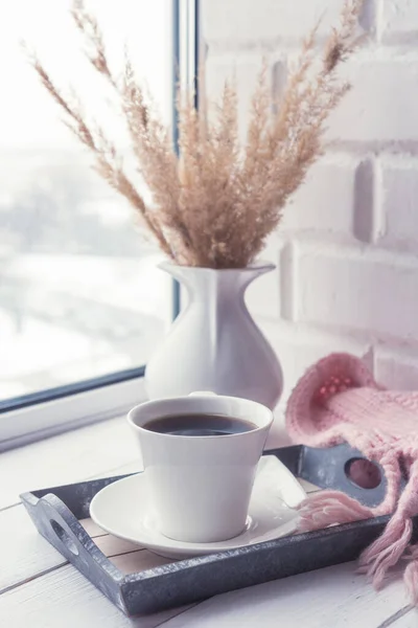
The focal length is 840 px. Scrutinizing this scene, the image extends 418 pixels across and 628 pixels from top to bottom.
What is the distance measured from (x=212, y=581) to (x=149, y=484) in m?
0.09

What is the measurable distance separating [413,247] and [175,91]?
0.38 meters

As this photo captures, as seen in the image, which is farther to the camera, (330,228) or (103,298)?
(103,298)

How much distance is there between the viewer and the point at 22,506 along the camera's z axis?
2.25ft

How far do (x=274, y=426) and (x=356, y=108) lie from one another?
0.34 meters

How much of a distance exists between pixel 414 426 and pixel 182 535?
233 millimetres

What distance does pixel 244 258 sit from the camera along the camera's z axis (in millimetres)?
813

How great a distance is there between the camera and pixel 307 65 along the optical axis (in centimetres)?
78

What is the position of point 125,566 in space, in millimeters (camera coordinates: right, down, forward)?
(-56, 171, 570)

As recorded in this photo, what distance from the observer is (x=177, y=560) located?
1.90 ft

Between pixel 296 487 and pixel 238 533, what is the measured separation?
3.0 inches

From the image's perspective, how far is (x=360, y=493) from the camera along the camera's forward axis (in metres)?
0.67

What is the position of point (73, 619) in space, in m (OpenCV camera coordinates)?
(-0.08, 0.19, 0.52)

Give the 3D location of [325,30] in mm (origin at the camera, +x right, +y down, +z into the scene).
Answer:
(120, -290, 861)

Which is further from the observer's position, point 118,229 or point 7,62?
point 118,229

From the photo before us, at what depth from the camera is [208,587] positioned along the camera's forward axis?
0.53 metres

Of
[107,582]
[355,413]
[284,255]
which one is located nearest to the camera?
[107,582]

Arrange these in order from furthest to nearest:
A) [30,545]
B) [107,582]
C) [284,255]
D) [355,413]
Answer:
[284,255] → [355,413] → [30,545] → [107,582]

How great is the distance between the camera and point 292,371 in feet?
3.14

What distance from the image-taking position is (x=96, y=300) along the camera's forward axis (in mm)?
1050

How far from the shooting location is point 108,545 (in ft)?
1.97

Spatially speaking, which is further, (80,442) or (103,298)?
(103,298)

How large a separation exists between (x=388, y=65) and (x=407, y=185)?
4.6 inches
